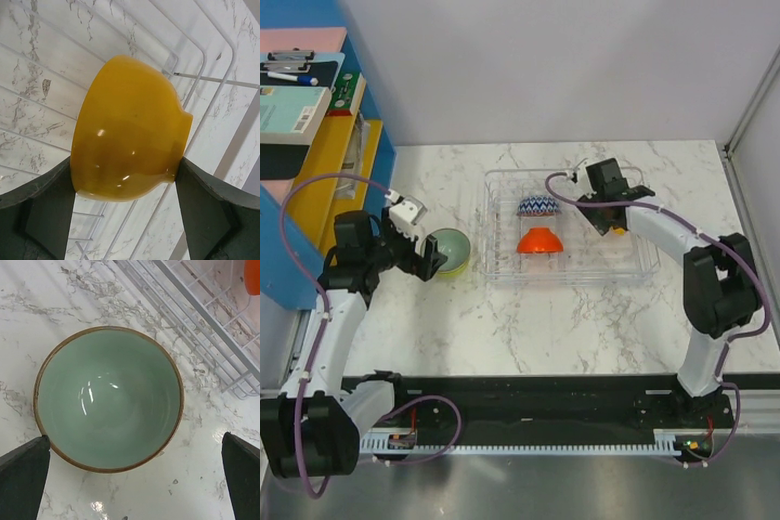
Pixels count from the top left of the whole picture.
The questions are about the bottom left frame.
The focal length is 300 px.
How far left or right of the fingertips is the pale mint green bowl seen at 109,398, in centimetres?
2.6 centimetres left
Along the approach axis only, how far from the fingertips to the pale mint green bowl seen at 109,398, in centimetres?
10.6 centimetres
